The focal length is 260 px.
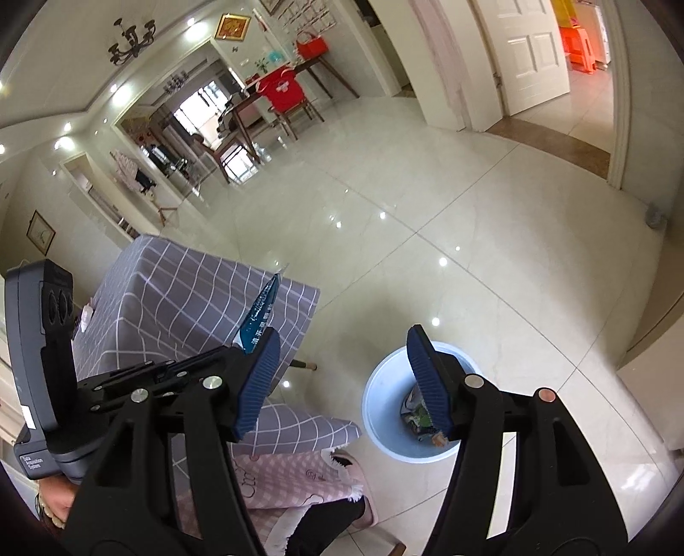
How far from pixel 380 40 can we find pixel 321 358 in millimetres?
2722

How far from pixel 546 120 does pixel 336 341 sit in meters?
1.708

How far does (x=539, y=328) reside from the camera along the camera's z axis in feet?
1.955

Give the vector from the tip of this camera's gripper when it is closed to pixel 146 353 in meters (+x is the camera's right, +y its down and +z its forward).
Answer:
(-0.213, 0.061, 0.083)

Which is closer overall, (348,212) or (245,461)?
(245,461)

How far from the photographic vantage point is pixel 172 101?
11.605ft

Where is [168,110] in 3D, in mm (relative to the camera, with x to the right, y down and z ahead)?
(-3382, -2951, 3600)

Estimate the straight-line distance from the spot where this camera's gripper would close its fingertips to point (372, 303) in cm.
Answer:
82.6

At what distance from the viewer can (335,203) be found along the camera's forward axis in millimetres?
1459

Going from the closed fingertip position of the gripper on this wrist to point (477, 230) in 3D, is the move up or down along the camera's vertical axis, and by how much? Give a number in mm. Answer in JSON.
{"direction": "up", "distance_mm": 159}

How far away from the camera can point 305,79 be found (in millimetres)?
3100

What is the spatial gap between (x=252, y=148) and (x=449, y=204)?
7.814ft

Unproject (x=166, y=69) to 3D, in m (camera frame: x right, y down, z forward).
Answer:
(-2.875, -3.137, 2.633)

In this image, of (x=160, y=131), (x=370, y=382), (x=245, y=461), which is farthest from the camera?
(x=160, y=131)

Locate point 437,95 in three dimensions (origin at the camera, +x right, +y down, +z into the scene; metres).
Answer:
(0.550, -0.981, 1.247)

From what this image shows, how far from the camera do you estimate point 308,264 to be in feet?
4.082

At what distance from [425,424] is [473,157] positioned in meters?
1.220

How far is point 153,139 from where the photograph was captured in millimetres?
3671

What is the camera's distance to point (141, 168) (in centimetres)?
323.1

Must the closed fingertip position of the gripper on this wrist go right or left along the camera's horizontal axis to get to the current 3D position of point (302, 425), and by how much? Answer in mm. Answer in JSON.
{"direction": "left", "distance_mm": 62}

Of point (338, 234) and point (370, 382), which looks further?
point (338, 234)

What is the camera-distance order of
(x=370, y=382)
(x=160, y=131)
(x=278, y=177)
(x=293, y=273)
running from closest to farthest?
(x=370, y=382) < (x=293, y=273) < (x=278, y=177) < (x=160, y=131)

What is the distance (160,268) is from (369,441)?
2.287 feet

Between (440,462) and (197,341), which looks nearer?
(197,341)

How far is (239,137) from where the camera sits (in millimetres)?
2739

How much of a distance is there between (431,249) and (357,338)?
0.427m

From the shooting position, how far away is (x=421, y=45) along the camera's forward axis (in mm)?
1003
